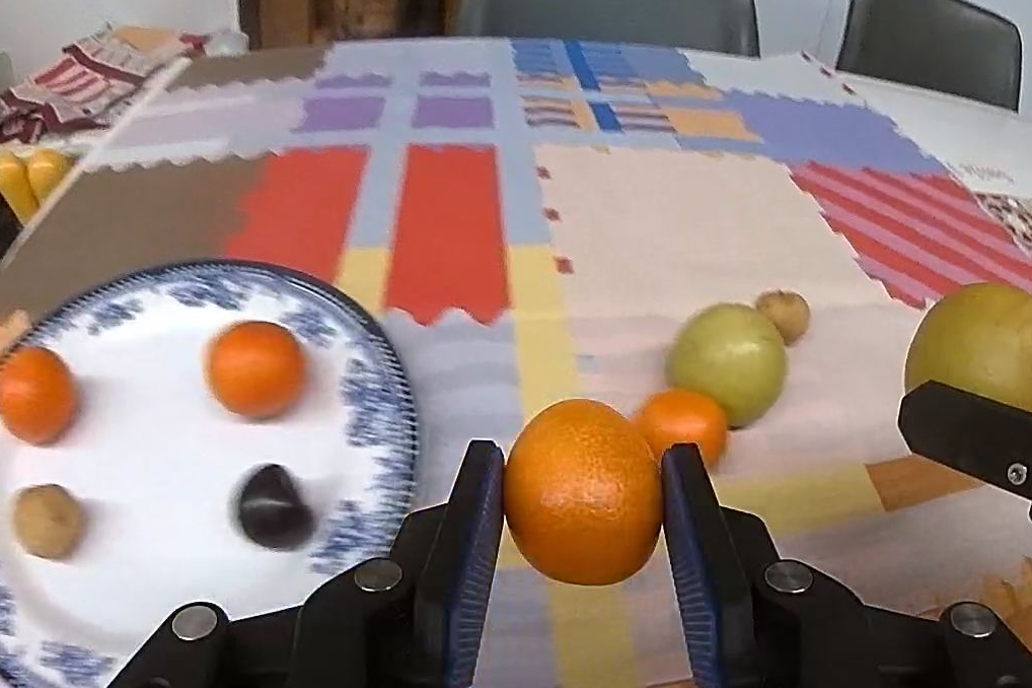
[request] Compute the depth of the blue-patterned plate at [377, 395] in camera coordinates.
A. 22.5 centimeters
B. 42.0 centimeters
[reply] A
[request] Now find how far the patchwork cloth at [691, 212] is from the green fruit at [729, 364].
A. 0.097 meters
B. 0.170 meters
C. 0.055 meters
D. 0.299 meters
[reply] B
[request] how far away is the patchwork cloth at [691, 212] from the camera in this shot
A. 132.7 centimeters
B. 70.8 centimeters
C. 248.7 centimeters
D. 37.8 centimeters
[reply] D
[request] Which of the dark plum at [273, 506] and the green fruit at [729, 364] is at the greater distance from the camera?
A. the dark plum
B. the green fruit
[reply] B
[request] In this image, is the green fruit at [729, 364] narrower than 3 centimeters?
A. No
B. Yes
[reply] A
